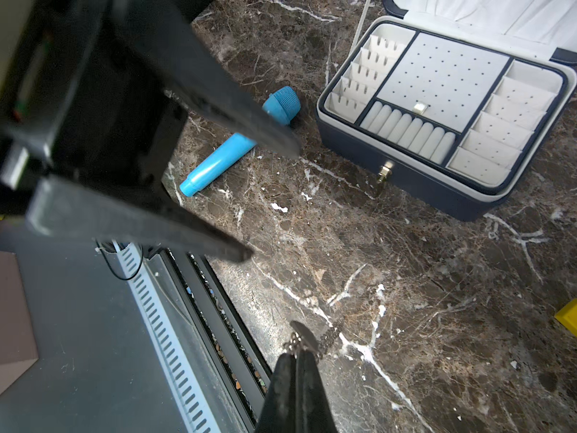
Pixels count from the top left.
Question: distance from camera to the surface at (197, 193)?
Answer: Approximately 42.6 centimeters.

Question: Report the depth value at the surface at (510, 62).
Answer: Approximately 26.6 centimeters.

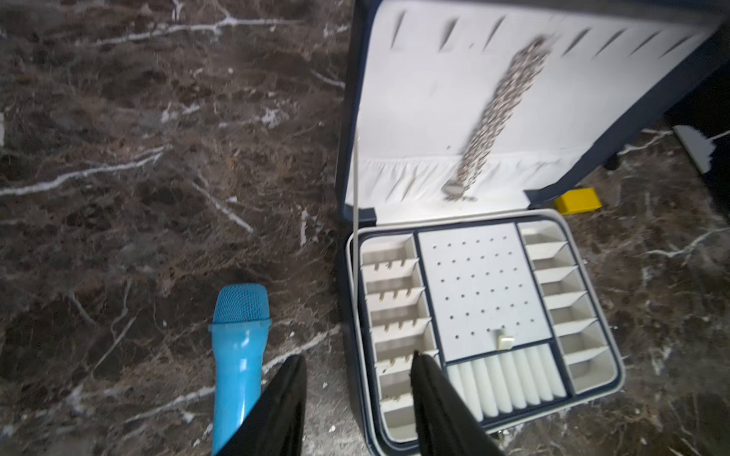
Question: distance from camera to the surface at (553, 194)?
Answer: Approximately 27.3 centimeters.

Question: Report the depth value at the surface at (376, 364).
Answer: Approximately 19.2 centimeters.

